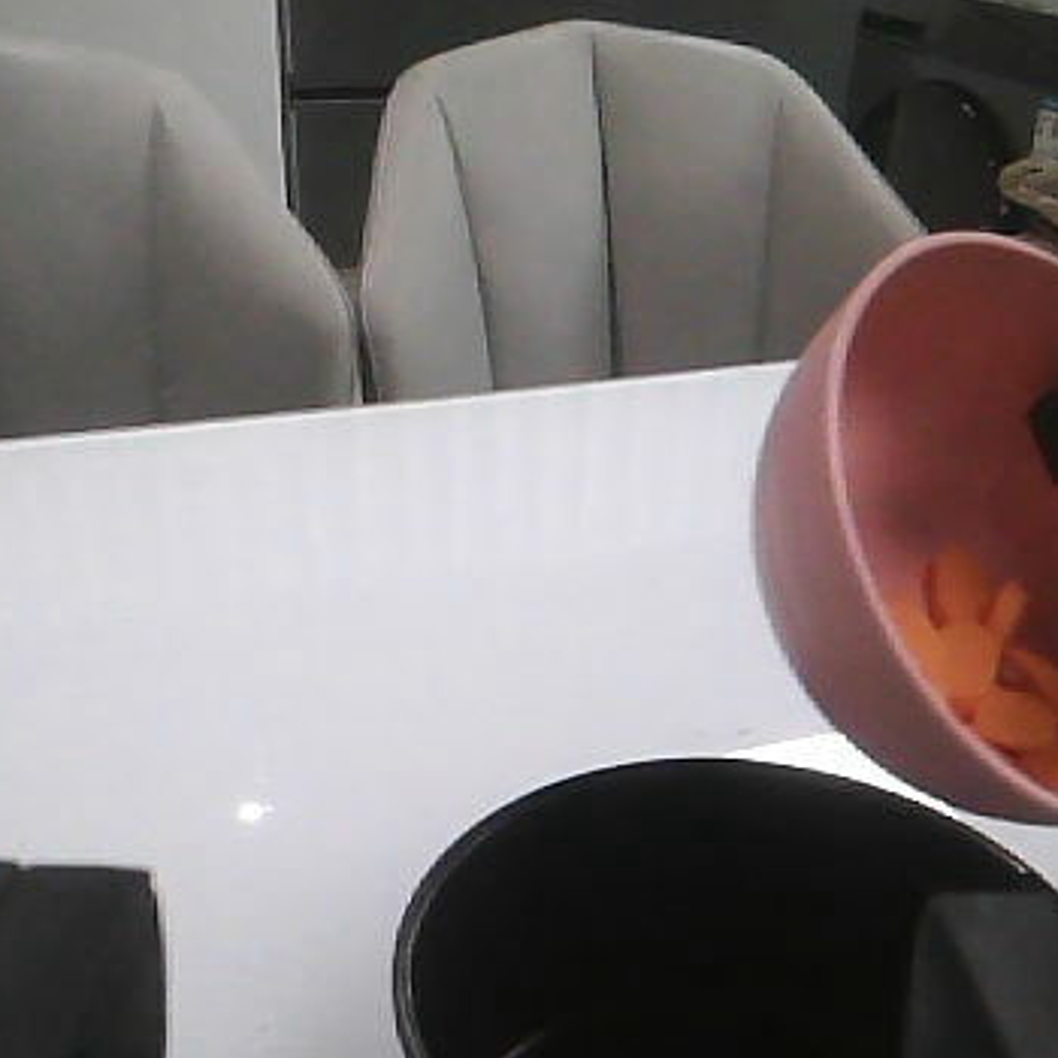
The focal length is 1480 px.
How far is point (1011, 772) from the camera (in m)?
0.28
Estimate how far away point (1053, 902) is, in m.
0.10
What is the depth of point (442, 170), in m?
1.13
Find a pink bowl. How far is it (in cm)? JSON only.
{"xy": [902, 454], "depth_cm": 35.8}
